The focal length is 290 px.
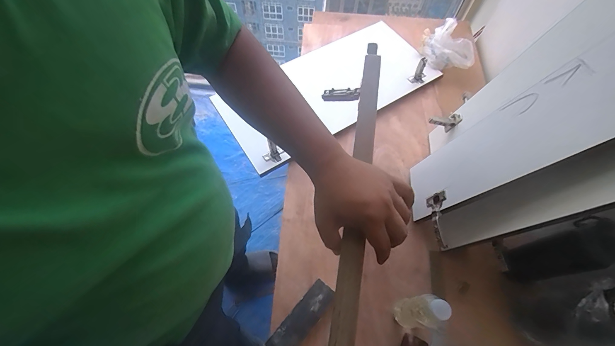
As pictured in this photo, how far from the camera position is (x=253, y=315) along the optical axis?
115.7 centimetres

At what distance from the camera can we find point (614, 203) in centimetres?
40.5

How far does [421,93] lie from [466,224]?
1.678 ft

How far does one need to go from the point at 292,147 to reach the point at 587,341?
574 millimetres

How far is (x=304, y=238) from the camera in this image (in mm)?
715

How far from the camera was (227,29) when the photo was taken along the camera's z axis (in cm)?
35.3

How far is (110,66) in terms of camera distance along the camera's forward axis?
0.19m

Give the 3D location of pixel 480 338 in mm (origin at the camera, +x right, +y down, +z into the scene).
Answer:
(364, 347, 614)

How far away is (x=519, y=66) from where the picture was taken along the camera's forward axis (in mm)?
604

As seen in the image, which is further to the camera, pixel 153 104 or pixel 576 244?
pixel 576 244

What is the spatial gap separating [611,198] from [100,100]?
592 millimetres

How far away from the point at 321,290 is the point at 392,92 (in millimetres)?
711

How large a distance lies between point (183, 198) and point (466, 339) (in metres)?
0.65

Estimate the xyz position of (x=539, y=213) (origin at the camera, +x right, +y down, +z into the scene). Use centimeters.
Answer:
(37.8, 6.5, 47.7)

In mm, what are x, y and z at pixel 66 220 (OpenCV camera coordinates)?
(-150, 29, 182)

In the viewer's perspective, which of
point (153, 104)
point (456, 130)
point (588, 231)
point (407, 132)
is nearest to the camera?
point (153, 104)

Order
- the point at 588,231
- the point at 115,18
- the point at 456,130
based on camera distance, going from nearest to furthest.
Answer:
the point at 115,18
the point at 588,231
the point at 456,130

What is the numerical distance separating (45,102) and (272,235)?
4.081 ft

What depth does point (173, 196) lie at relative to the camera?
0.884 ft

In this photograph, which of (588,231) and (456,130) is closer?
(588,231)

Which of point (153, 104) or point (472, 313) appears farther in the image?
point (472, 313)

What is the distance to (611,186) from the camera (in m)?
0.40

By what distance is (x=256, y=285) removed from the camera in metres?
1.19
